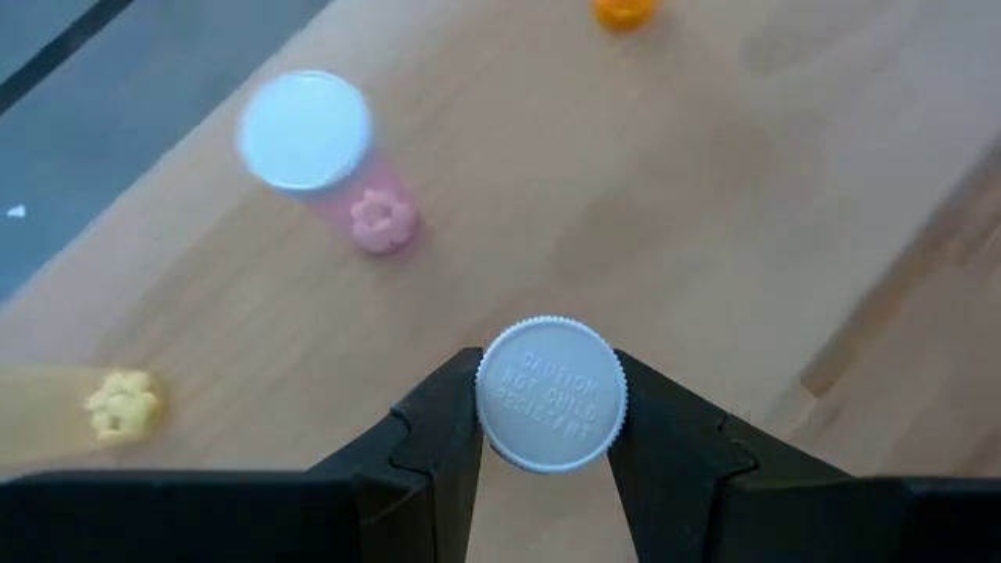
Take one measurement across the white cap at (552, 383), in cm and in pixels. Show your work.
Real size ≈ 2.8 cm
Edges: (552, 316), (552, 473)
Size in the image = 473 - 316 = 157 px
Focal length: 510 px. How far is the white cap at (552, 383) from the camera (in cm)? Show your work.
Depth = focal length * real size / size in the image = 510 * 2.8 / 157 = 9.1 cm
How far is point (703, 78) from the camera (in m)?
0.163
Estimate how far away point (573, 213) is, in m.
0.157
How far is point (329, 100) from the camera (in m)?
0.100
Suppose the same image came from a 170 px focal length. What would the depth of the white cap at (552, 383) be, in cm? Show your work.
Depth = focal length * real size / size in the image = 170 * 2.8 / 157 = 3.0 cm
